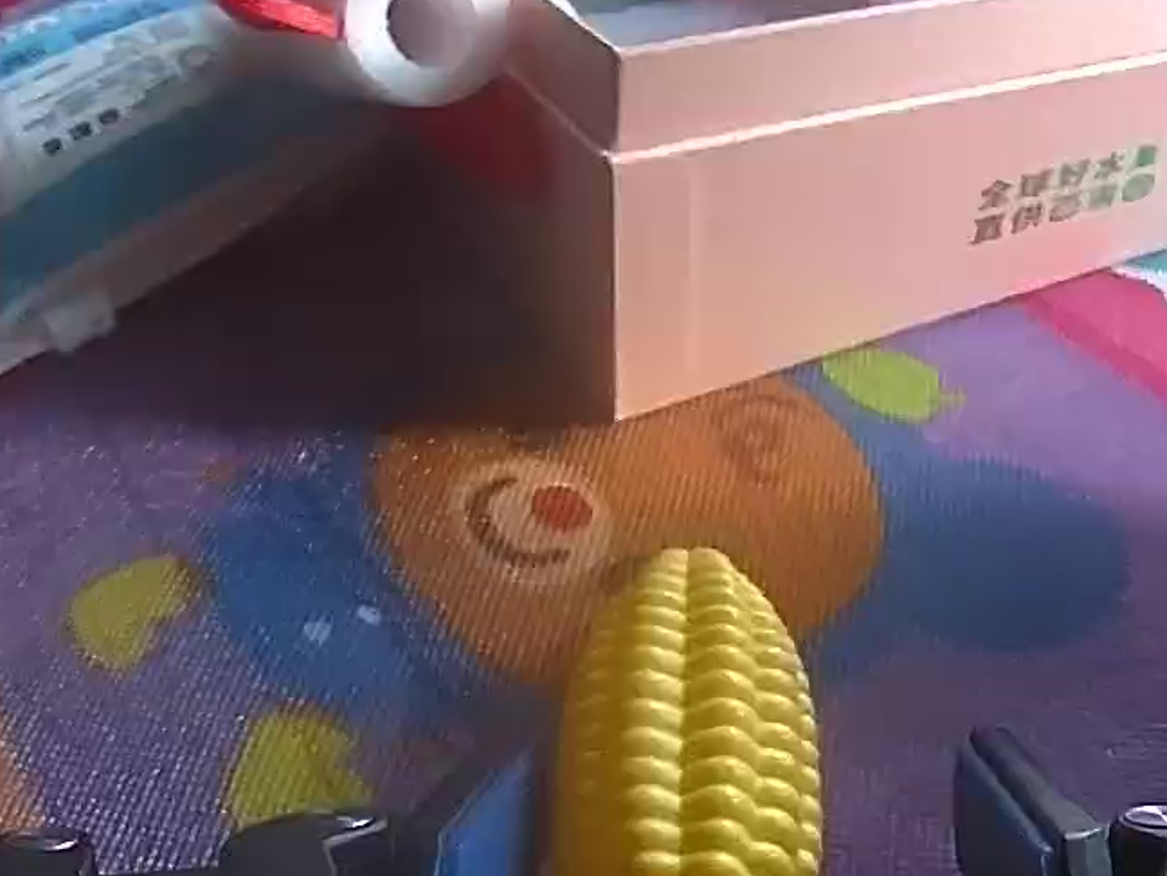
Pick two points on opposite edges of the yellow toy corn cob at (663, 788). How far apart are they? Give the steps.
Actual size ≈ 2.7 cm
Edges: (551, 788), (820, 788)
Size in pixels = 820 − 551 = 269 px
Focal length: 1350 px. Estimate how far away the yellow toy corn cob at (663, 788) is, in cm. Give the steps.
Distance from the camera = focal length × actual size / size in pixels = 1350 × 2.7 / 269 = 13.6 cm
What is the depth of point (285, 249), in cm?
27.3
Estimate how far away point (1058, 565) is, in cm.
21.2
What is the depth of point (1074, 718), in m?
0.187
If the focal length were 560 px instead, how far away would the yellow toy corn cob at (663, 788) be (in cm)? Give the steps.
Distance from the camera = focal length × actual size / size in pixels = 560 × 2.7 / 269 = 5.6 cm
